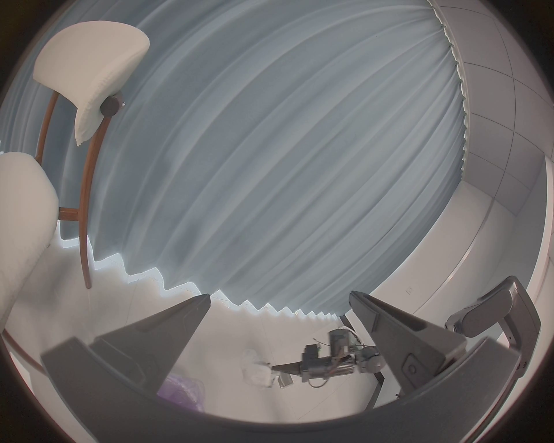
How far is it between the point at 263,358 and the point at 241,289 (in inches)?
17.43

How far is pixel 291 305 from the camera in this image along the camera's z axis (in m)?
1.06

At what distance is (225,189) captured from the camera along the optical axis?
466mm

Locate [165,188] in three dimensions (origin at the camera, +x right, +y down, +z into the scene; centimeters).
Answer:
(-32.2, -9.8, 36.2)

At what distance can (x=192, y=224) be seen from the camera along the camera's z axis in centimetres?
51.0

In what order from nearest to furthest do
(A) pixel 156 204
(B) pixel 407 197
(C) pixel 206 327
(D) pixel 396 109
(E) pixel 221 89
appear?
(E) pixel 221 89
(A) pixel 156 204
(D) pixel 396 109
(C) pixel 206 327
(B) pixel 407 197

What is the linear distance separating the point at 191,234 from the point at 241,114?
43.8 centimetres

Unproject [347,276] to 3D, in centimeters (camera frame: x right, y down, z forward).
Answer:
(55.0, 42.7, 106.7)

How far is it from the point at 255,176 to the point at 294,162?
17.7 cm

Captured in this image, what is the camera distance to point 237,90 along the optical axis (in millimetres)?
292

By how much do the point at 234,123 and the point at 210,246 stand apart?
1.647 feet

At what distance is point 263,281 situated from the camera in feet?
2.54

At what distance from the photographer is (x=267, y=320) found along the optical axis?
0.95 meters

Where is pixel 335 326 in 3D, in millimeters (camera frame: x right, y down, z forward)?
(678, 1221, 1458)

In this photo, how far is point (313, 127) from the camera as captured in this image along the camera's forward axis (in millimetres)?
400

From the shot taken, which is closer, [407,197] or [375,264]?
[407,197]

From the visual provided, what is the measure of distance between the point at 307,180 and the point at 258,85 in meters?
0.36

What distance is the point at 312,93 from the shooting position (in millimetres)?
381

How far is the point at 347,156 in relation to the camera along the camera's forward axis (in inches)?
20.34

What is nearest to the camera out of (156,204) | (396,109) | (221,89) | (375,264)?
(221,89)

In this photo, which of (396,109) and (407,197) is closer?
(396,109)

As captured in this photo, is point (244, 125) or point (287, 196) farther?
point (287, 196)

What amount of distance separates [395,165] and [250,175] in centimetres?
74.4
